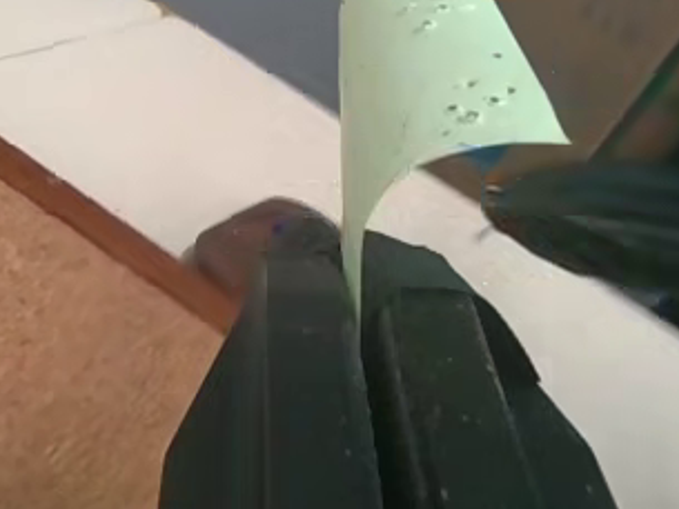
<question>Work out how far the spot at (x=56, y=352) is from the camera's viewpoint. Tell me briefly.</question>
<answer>About 23.6 cm from the camera.</answer>
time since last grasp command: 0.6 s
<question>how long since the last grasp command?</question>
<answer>It's been 0.6 s since the last grasp command.</answer>
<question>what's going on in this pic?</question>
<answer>A wrist-camera view of a black gripper pinching a curled, pale green sheet above a white surface.</answer>
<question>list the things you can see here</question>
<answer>A curled pale green sheet with dark specks, black gripper fingers, a dark blurry object at the right, a white surface with a reddish-brown edge, and a brown area at the lower left.</answer>
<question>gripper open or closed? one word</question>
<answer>Closed</answer>
